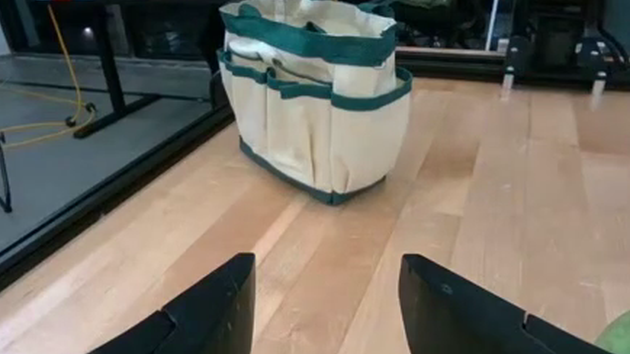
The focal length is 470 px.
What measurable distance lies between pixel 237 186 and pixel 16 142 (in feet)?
8.671

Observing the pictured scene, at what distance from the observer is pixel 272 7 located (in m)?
0.433

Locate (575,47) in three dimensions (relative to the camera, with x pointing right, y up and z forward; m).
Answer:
(0.330, 0.165, 0.623)

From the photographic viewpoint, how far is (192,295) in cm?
8.0

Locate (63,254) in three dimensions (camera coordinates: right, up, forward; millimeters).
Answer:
(-189, -58, 337)

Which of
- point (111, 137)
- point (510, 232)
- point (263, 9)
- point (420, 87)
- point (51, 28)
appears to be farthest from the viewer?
point (51, 28)

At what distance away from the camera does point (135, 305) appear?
0.955 feet

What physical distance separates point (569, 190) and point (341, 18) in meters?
0.241

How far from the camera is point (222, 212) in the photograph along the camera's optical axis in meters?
0.386

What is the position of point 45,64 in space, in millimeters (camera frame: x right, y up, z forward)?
(-2280, 952, 3834)

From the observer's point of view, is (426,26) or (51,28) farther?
(51,28)

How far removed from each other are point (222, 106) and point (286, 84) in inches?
8.83

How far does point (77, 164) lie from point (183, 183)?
2123mm

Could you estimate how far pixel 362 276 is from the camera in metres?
0.314

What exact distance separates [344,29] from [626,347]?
1.000 feet

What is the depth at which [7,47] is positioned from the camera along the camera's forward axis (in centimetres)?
376.8

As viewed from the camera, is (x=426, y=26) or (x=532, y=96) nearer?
(x=532, y=96)

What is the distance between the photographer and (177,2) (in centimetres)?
198.9

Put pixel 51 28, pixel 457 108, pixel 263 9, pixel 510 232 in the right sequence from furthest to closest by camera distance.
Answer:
pixel 51 28 > pixel 457 108 > pixel 263 9 > pixel 510 232

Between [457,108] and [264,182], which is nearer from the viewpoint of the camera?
[264,182]

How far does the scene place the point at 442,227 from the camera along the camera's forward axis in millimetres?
364

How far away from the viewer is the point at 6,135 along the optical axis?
8.562 ft

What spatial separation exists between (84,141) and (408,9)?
190.4cm
